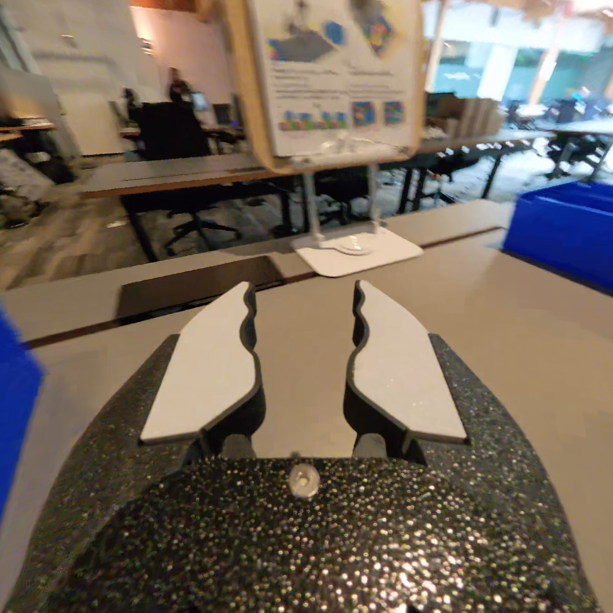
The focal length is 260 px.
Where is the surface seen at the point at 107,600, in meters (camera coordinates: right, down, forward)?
(-0.028, 0.042, 0.037)

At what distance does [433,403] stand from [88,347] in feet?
1.284

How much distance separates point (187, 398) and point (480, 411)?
3.07 inches

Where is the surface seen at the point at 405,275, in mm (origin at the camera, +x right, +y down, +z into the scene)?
(170, -53, 441)

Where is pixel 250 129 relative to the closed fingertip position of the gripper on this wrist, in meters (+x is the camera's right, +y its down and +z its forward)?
(-0.083, -0.251, 0.235)

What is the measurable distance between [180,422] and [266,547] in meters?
0.035

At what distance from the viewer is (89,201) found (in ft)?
11.444

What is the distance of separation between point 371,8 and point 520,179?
478.1 cm

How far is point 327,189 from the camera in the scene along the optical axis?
2.202m

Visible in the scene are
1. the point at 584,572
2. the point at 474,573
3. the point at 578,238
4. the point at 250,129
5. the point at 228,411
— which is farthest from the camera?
the point at 578,238

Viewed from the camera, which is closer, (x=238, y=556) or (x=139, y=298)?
(x=238, y=556)

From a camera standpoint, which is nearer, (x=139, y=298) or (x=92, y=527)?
(x=92, y=527)

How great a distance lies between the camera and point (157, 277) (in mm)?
444

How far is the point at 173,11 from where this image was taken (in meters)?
4.931

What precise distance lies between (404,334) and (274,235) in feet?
8.380

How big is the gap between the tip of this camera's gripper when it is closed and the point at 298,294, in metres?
0.256

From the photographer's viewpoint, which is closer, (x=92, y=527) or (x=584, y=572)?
(x=92, y=527)

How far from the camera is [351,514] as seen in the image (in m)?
0.046

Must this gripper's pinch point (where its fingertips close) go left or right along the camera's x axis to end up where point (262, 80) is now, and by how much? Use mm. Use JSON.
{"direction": "left", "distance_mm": 61}

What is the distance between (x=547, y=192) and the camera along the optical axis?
505 mm

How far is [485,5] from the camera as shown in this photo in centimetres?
486.1

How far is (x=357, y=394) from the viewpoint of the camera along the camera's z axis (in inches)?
2.81

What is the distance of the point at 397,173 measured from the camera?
4324mm

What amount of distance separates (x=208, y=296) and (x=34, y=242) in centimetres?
329.7

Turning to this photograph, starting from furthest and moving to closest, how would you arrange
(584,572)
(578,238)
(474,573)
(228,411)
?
(578,238) > (584,572) > (228,411) > (474,573)

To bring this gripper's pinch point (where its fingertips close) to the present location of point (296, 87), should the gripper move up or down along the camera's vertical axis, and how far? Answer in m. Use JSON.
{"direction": "up", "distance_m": 0.315}

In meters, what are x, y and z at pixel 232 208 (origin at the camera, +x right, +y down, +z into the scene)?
(-0.918, -1.225, 3.209)
